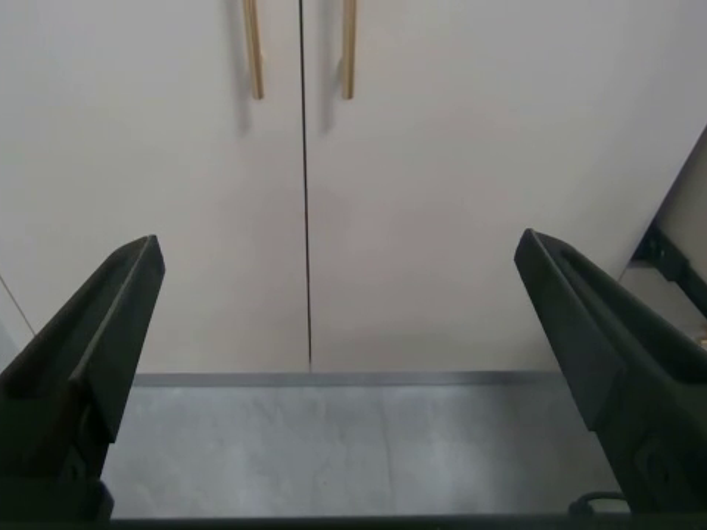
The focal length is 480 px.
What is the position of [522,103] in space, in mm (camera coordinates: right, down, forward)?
(159, -154, 476)

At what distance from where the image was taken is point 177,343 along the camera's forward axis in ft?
2.265

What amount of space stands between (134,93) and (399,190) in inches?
11.16

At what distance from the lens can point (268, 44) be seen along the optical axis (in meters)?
0.410

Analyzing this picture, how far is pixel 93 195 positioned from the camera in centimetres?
49.5

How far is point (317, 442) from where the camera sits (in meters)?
0.816

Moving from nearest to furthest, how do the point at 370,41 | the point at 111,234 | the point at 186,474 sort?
the point at 370,41, the point at 111,234, the point at 186,474

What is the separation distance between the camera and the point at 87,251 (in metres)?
0.548

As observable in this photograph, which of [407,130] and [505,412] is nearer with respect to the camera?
[407,130]

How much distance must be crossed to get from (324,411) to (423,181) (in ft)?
1.639

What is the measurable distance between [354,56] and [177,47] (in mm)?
152

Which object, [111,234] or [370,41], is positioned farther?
[111,234]

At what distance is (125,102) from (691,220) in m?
0.607

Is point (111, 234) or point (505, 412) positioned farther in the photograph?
point (505, 412)

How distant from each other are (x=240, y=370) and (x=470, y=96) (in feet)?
1.719

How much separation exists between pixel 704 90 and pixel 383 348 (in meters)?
0.484

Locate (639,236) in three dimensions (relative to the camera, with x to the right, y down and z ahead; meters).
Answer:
(0.343, -0.035, 0.614)

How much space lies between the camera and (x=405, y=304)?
67.3cm

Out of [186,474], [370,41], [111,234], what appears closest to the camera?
[370,41]

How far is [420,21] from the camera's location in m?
0.411

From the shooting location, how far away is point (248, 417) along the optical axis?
0.840 metres

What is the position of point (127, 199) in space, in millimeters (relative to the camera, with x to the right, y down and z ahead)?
(-248, -72, 503)

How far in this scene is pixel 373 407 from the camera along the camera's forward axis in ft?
2.854
